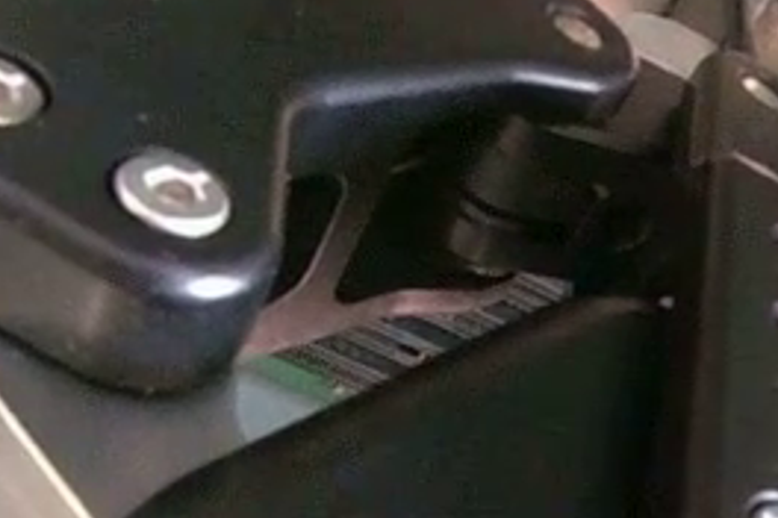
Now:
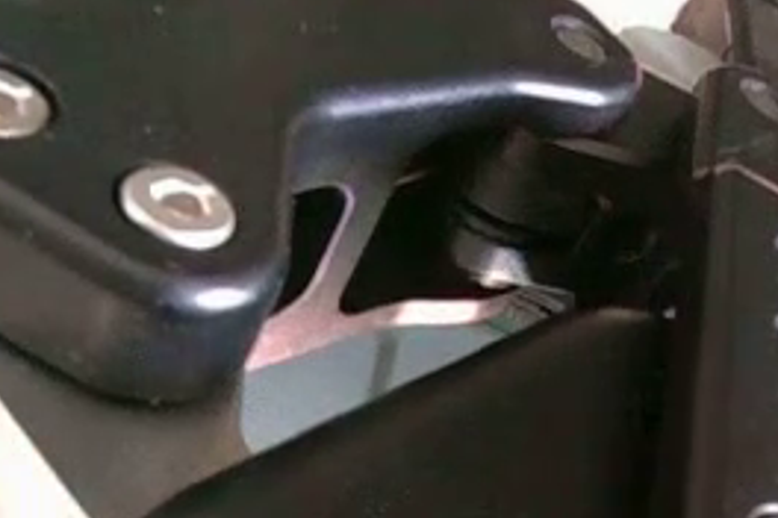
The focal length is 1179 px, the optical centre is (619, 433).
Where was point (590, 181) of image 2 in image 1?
moved
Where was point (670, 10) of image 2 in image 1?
hidden
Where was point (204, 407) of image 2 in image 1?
on the gripper
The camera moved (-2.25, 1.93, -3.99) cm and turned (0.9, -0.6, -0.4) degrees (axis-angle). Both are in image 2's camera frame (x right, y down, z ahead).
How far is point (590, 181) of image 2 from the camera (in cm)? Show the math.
In image 1: it moved, so can't triangulate
Depth by eye: about 10.8 cm
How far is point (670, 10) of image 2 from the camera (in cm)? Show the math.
In image 1: hidden, so can't triangulate
Depth by eye: about 18.5 cm
